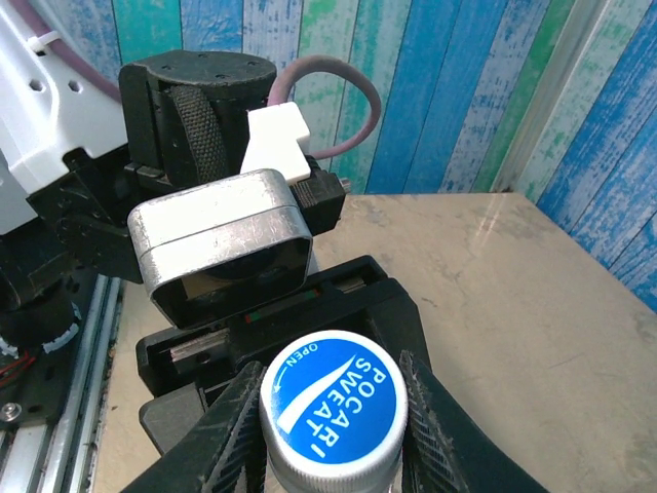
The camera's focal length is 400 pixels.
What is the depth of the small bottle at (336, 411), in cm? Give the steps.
True size ≈ 2.8 cm
Opposite edges: (261, 411), (407, 411)
Apparent size = 407 - 261 = 146 px
Depth = focal length · true size / apparent size = 400 · 2.8 / 146 = 7.7 cm
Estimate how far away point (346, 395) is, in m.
0.077
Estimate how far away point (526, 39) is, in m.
0.673
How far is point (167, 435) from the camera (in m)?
0.121
